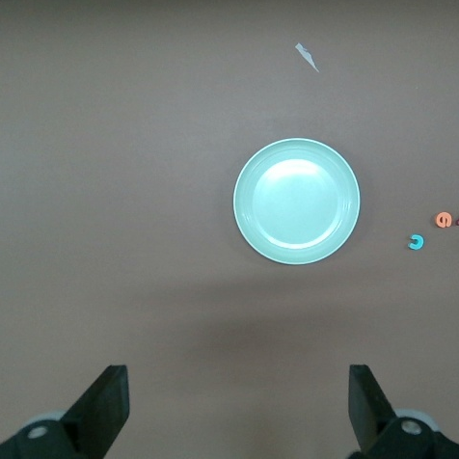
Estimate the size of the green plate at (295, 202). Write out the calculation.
Real size ≈ 19.6 cm
Edge pixels: (233, 201), (359, 201)
Size in pixels = 359 − 233 = 126 px
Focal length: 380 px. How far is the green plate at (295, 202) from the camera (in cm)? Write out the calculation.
Depth = focal length × real size ÷ size in pixels = 380 × 19.6 ÷ 126 = 59.1 cm
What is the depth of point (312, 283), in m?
0.622
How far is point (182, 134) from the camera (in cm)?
59.6
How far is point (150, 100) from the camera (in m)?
0.590
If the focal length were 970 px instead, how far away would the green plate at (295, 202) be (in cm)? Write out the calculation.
Depth = focal length × real size ÷ size in pixels = 970 × 19.6 ÷ 126 = 150.9 cm
